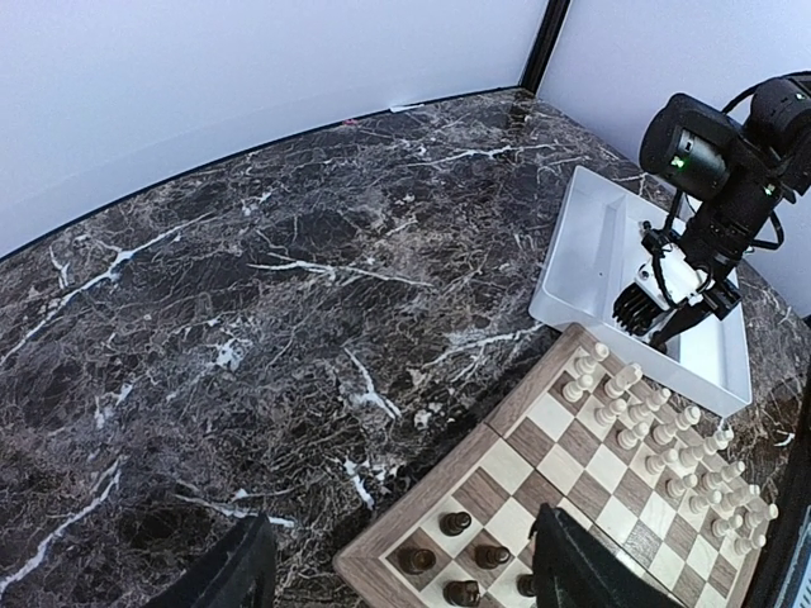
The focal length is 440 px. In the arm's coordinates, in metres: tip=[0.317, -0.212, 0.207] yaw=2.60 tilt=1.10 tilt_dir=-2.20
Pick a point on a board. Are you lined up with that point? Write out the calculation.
Board: pixel (539, 450)
Spot straight below the gripper: (353, 575)
Gap right in the picture: about 0.131 m
Gap up in the picture: about 0.086 m
Picture right, in the arm's axes = (cos(yaw), sin(yaw)) = (cos(2.60), sin(2.60)) = (-0.857, 0.516)
Picture up, in the arm's axes = (-sin(yaw), cos(yaw)) = (-0.516, -0.857)
Move = gap right * picture right + gap up * picture up = 0.131 * (-0.857, 0.516) + 0.086 * (-0.516, -0.857) = (-0.157, -0.006) m
New position = tip + move = (0.317, -0.212) + (-0.157, -0.006) = (0.160, -0.218) m
Length of the move = sqrt((-0.157)^2 + (-0.006)^2) = 0.157 m
Lined up (within 0.02 m)? 0.157 >= 0.02, so no
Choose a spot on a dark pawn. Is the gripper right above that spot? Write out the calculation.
Dark pawn: pixel (460, 592)
Spot straight below the gripper: (353, 575)
Gap right in the picture: about 0.063 m
Gap up in the picture: about -0.012 m
Picture right, in the arm's axes = (cos(yaw), sin(yaw)) = (cos(2.60), sin(2.60)) = (-0.857, 0.516)
Picture up, in the arm's axes = (-sin(yaw), cos(yaw)) = (-0.516, -0.857)
Move = gap right * picture right + gap up * picture up = 0.063 * (-0.857, 0.516) + (-0.012) * (-0.516, -0.857) = (-0.048, 0.043) m
New position = tip + move = (0.317, -0.212) + (-0.048, 0.043) = (0.269, -0.169) m
Length of the move = sqrt((-0.048)^2 + 0.043^2) = 0.064 m
Lined up (within 0.02 m)? 0.064 >= 0.02, so no
